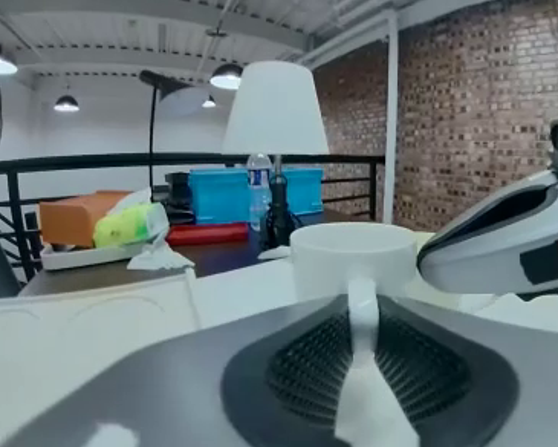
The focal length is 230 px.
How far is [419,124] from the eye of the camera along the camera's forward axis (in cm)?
173.6

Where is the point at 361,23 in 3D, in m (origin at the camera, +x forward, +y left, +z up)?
(1.943, -0.789, 2.301)

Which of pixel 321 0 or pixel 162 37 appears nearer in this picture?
pixel 321 0

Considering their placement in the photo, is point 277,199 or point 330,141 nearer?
point 277,199

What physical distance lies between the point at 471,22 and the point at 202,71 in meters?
4.63

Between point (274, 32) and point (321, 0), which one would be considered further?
point (274, 32)

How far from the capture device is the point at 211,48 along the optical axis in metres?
3.68

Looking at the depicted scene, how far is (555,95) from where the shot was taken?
644 millimetres

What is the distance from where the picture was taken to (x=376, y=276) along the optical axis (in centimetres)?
11.3

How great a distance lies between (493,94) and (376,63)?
141.1 cm

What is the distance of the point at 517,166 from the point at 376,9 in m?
2.27

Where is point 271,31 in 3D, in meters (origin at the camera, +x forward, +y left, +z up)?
(2.799, 0.312, 2.765)

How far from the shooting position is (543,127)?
792 millimetres

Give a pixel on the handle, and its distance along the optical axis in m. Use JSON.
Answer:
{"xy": [361, 320], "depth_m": 0.098}

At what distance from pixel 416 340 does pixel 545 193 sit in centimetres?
11.7

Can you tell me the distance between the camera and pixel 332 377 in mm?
96

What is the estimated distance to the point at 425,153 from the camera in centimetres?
174.7

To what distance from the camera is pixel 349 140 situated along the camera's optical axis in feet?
8.73

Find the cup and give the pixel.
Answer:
[353,248]
